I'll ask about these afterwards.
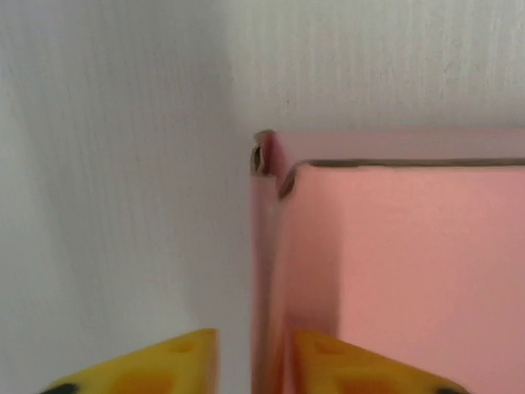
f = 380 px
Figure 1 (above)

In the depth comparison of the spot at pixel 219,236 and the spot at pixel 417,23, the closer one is the spot at pixel 417,23.
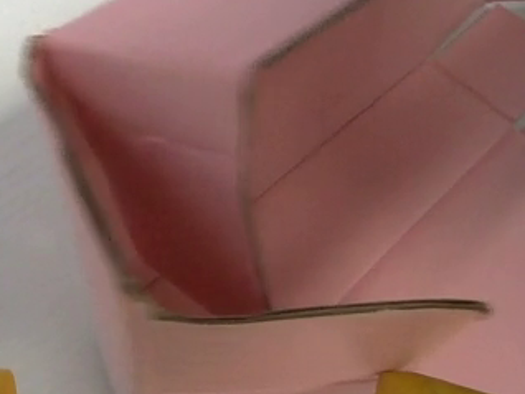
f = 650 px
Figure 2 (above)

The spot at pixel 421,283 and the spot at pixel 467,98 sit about 7cm from each other.
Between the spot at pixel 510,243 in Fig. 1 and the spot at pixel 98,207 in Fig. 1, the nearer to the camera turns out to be the spot at pixel 510,243 in Fig. 1.
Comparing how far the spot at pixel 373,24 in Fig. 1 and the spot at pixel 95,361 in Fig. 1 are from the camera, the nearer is the spot at pixel 373,24 in Fig. 1.
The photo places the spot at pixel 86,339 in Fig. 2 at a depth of 16cm.
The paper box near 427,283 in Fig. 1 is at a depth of 12cm.
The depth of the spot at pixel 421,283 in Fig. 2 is 19cm.
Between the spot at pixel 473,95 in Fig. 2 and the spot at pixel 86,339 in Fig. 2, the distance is 15cm.
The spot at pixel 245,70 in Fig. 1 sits 12cm from the camera.
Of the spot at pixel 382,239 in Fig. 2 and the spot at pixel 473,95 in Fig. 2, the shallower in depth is the spot at pixel 382,239 in Fig. 2.
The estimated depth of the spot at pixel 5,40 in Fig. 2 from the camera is 21cm.
